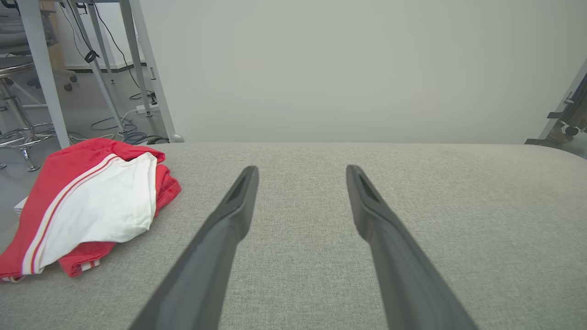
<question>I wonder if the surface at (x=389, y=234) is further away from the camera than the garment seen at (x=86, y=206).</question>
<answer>Nope</answer>
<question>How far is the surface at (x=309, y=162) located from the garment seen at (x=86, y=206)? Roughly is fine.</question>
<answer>About 30 cm</answer>
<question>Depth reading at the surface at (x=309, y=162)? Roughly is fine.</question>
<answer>About 39 cm</answer>
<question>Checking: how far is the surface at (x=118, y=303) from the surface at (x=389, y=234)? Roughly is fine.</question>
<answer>About 25 cm</answer>
